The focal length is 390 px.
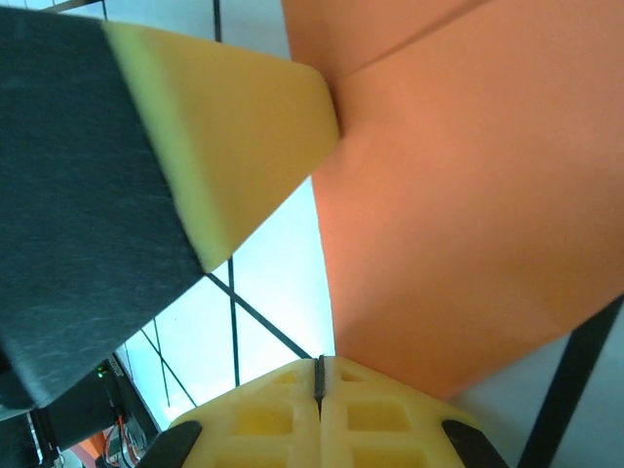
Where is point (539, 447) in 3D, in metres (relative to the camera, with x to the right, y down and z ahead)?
(0.038, 0.035, 0.063)

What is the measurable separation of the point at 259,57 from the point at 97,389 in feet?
1.363

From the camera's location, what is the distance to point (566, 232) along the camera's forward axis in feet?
0.171

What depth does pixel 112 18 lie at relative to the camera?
0.536 feet

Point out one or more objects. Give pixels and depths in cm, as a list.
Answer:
- paper (468, 195): 6.2 cm

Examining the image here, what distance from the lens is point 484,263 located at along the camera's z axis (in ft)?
0.205

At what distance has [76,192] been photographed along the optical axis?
5.1 cm

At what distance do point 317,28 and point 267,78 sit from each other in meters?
0.023

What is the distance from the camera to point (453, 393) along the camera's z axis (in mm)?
74

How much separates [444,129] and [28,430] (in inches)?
16.74

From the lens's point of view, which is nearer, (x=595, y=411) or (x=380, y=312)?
(x=595, y=411)

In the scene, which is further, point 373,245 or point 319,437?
point 373,245

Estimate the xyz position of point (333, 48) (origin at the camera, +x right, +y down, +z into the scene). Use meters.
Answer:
(0.004, -0.037, 0.075)

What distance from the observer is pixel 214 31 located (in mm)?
106

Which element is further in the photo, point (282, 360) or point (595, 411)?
point (282, 360)

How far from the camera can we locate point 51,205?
50 millimetres

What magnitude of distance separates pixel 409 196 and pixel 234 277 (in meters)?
0.081

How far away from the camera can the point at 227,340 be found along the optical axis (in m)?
0.154
